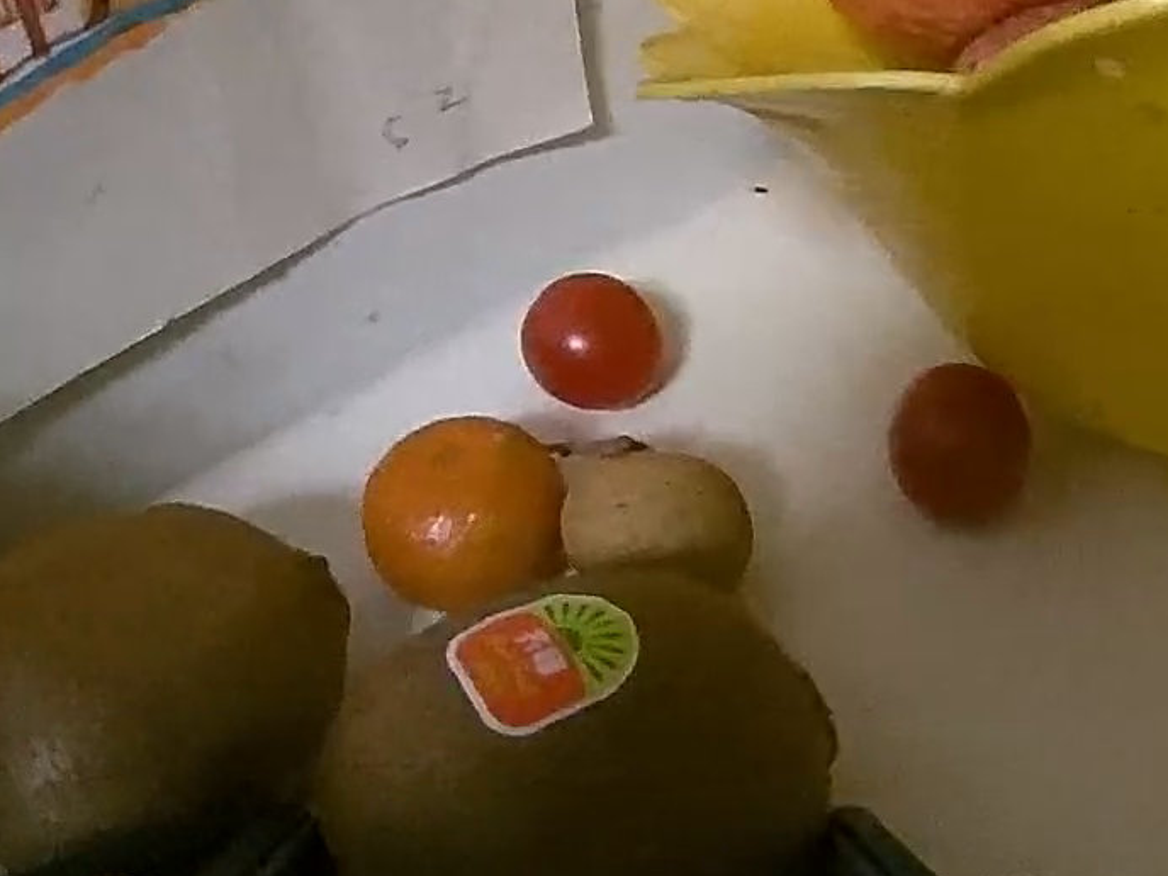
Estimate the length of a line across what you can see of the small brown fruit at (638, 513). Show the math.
True span ≈ 2.9 cm
Opposite edges: (564, 504), (753, 527)
Span in pixels = √((753 - 564)² + (527 - 504)²) = 190 px
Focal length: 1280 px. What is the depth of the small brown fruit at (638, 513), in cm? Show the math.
Distance = focal length × true span / span in pixels = 1280 × 2.9 / 190 = 19.5 cm
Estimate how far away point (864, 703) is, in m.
0.18
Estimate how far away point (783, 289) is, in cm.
24.5
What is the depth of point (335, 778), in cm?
12.4
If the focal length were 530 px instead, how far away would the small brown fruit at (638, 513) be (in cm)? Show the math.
Distance = focal length × true span / span in pixels = 530 × 2.9 / 190 = 8.1 cm
